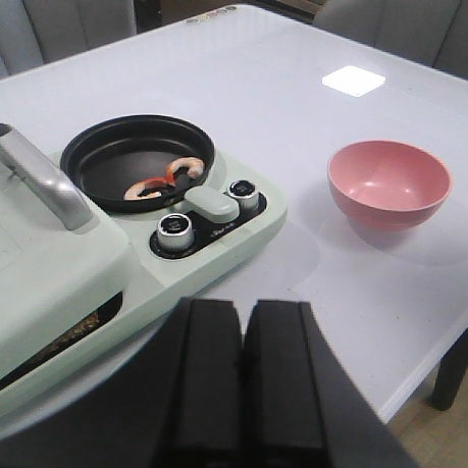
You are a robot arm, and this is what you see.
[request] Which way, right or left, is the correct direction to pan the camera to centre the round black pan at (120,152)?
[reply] left
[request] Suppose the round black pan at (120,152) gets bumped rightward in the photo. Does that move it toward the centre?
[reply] yes
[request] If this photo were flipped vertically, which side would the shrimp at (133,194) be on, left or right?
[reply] left
